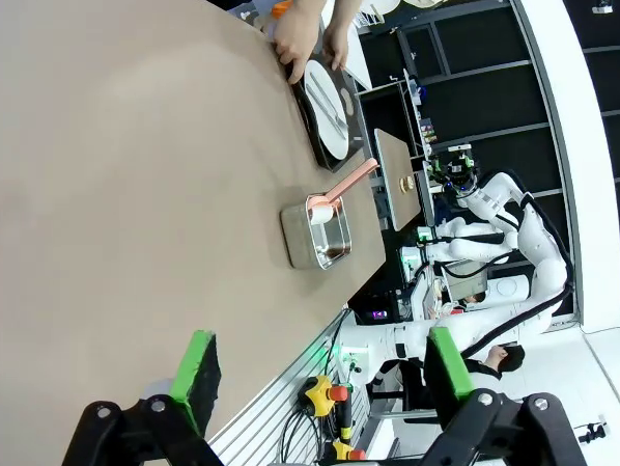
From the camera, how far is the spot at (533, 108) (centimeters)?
397 cm
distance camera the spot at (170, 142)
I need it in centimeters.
41 cm
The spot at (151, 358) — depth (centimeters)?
33 cm
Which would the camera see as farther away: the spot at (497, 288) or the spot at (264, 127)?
The spot at (497, 288)
